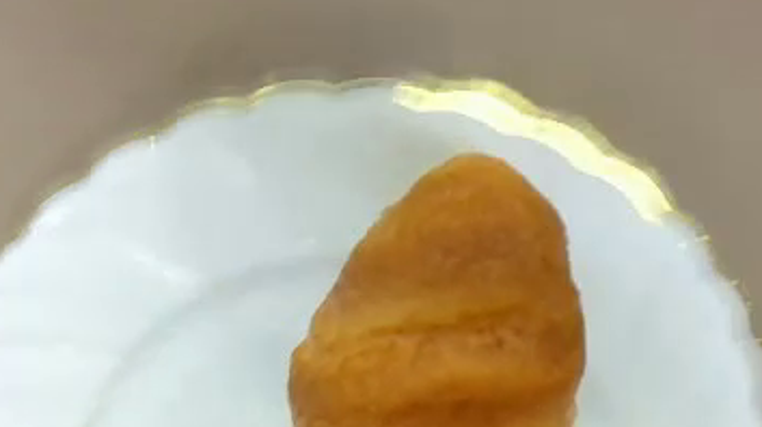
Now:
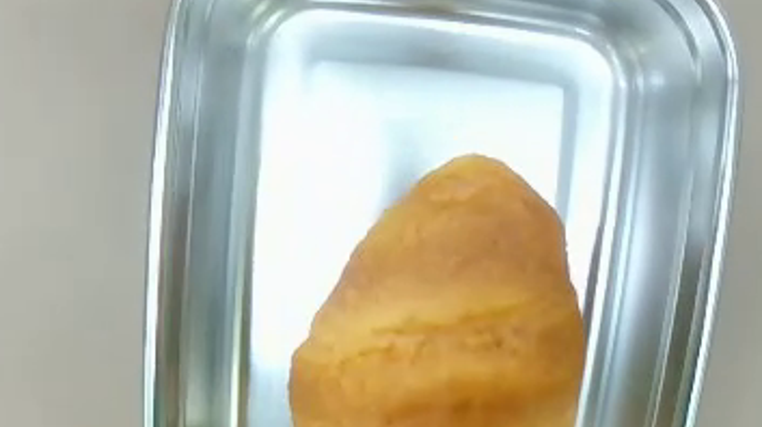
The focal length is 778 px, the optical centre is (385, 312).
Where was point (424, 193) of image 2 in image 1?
moved
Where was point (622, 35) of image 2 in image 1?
out of view
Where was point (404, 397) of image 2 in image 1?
moved
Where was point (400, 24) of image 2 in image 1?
out of view
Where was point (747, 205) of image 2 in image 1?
out of view
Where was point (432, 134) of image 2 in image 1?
out of view
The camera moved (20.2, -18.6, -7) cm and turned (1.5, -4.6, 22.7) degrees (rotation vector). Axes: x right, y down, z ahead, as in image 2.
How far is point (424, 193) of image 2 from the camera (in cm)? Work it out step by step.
Match in image 1: it moved, so can't triangulate
Estimated depth ≈ 10.9 cm
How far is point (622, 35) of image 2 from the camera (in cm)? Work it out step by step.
Match in image 1: out of view, so can't triangulate
Estimated depth ≈ 19.4 cm
